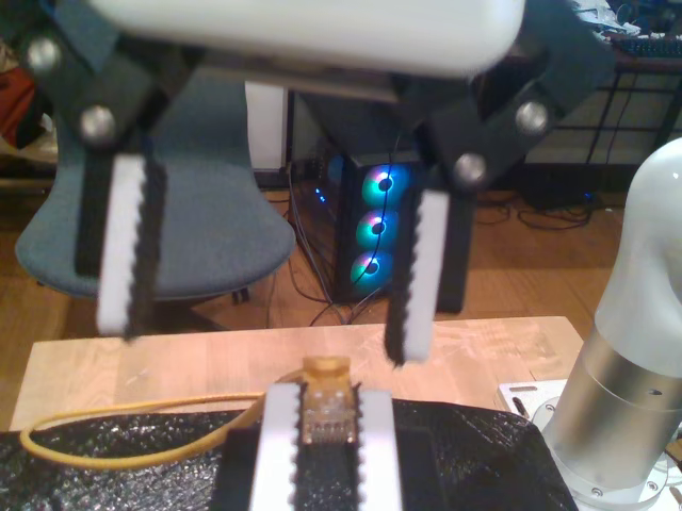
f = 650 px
Prompt: Need to know how much deeper the lit computer case at pixel x=378, y=228 is than the chair at pixel x=193, y=224. [cm] Tell me briefly.
Response: by 39.2 centimetres

Prompt: Need to know how much deeper the spot at x=520, y=243 is than the spot at x=115, y=241. [cm] Tell me briefly.
Response: by 208.2 centimetres

Prompt: Need to know how much deeper the spot at x=627, y=178 is than the spot at x=531, y=479. [cm] Tell me briefly.
Response: by 199.7 centimetres

Prompt: Need to know how much deeper the spot at x=650, y=359 is than the spot at x=108, y=178. [cm] Tell me briefly.
Response: by 35.7 centimetres

Prompt: Give the depth of the spot at x=642, y=433 relative to the camera. [cm] Tell me briefly.
Response: It's roughly 53.3 centimetres from the lens.

Prompt: How far would I have to move to get from the spot at x=108, y=178 to the chair at pixel x=193, y=224 in a straight line (cm)? Tell me briefly.
Response: Around 122.4 centimetres.

Prompt: Distance from the lit computer case at pixel x=378, y=228 to the spot at x=531, y=479 (cm)? Tell me briefly.
Response: I'd say 124.4 centimetres.

